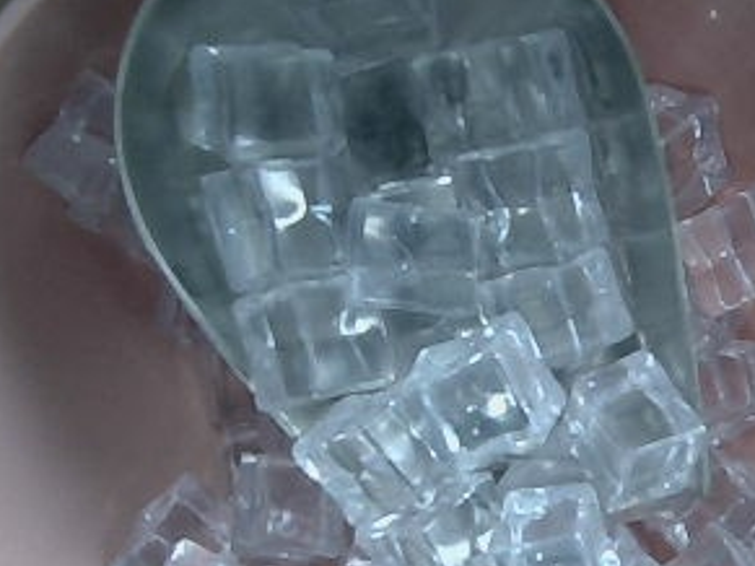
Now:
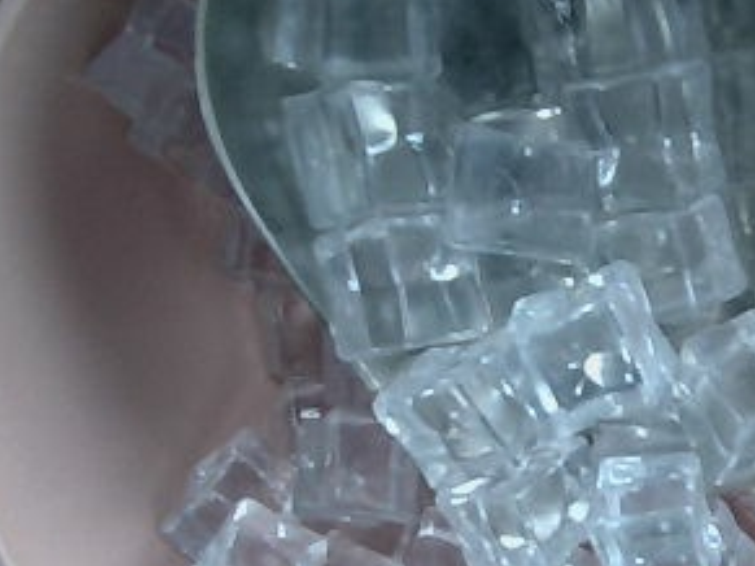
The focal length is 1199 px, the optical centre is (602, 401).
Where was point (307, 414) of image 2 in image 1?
[246, 458]
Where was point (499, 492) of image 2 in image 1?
[411, 525]
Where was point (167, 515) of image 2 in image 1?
[114, 557]
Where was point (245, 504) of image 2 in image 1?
[182, 545]
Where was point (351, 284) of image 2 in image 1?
[268, 341]
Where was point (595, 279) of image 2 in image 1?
[487, 329]
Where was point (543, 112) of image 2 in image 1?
[439, 180]
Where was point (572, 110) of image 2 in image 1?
[464, 177]
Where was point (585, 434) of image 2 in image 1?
[489, 470]
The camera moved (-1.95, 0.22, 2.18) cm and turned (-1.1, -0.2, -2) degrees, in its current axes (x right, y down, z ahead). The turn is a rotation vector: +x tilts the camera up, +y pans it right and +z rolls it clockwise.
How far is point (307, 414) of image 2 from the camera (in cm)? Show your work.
Same point in image 1: (246, 458)
Lens distortion: small
Corrected for the turn = (246, 458) rotated by (1.1, 0.2, 2) degrees = (249, 423)
Disparity in x = 249 - 307 = -58 px
Pixels from centre = 249 - 602 = -353 px
Depth = (focal length * move right - pixels from centre * move ahead) / disparity = (1199 * (-1.95) - (-353) * 2.18) / (-58) = (-2338.05 - (-769.54)) / (-58) = -1568.51 / (-58) = 27.0 cm
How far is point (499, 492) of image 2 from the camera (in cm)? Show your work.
Same point in image 1: (411, 525)
Lens distortion: small
Corrected for the turn = (411, 525) rotated by (1.1, 0.2, 2) degrees = (412, 495)
Disparity in x = 412 - 499 = -87 px
Pixels from centre = 412 - 602 = -190 px
Depth = (focal length * move right - pixels from centre * move ahead) / disparity = (1199 * (-1.95) - (-190) * 2.18) / (-87) = (-2338.05 - (-414.2)) / (-87) = -1923.85 / (-87) = 22.1 cm
